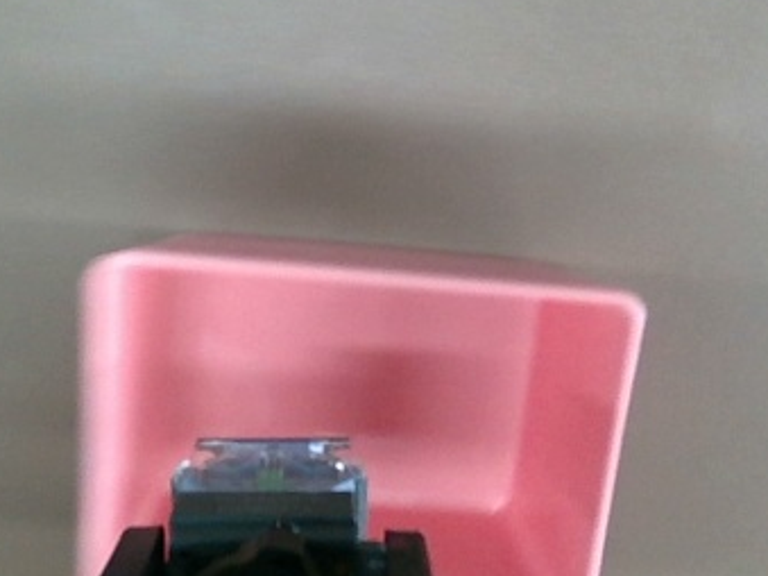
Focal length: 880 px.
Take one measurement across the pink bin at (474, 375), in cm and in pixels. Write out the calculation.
Real span ~ 15.1 cm
Opposite edges: (85, 399), (615, 472)
Span in the image = sqrt((615 - 85)**2 + (472 - 399)**2) = 535 px
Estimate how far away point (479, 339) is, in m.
0.30
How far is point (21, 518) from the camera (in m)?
0.32
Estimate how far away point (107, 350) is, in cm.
22.5
